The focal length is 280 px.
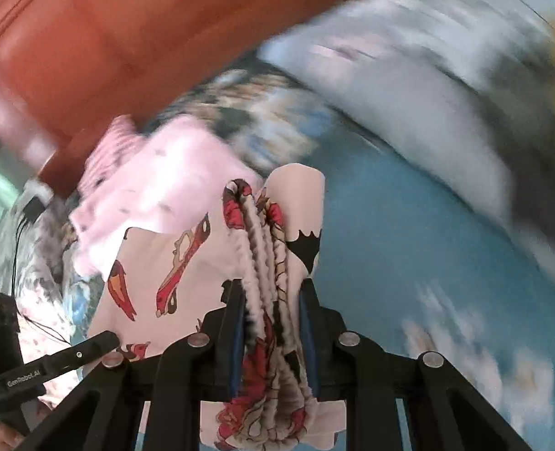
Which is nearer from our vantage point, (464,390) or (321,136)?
(464,390)

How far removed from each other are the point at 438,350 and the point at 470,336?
3.6 cm

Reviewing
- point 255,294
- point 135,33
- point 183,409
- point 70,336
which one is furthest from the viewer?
point 135,33

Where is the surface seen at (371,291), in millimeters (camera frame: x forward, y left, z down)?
(271, -96, 68)

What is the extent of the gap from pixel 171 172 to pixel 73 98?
1.391 feet

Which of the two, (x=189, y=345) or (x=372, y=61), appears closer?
(x=189, y=345)

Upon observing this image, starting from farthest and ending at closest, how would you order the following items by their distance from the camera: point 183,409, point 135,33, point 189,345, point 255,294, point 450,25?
1. point 135,33
2. point 450,25
3. point 255,294
4. point 189,345
5. point 183,409

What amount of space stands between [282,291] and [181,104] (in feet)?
2.08

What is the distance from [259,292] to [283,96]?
44.7cm

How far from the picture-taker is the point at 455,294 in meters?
0.24

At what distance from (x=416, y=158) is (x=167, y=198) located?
1.076 feet

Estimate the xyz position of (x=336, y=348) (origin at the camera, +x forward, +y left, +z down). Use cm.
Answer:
(7.5, -1.7, 3.6)

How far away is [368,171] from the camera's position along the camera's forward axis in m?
0.34

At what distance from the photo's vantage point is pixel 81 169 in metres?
0.61

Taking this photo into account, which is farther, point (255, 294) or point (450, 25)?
point (450, 25)

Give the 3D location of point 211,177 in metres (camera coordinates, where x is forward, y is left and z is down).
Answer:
(0.363, 0.087, -0.063)

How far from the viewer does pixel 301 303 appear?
104mm

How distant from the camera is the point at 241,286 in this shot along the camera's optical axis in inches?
4.38

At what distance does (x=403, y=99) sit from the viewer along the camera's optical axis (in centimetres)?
30.1

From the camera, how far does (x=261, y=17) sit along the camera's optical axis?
1.946 ft

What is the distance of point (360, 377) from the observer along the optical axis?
0.205 feet

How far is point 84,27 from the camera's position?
39.1 centimetres

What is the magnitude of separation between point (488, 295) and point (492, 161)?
0.461 feet
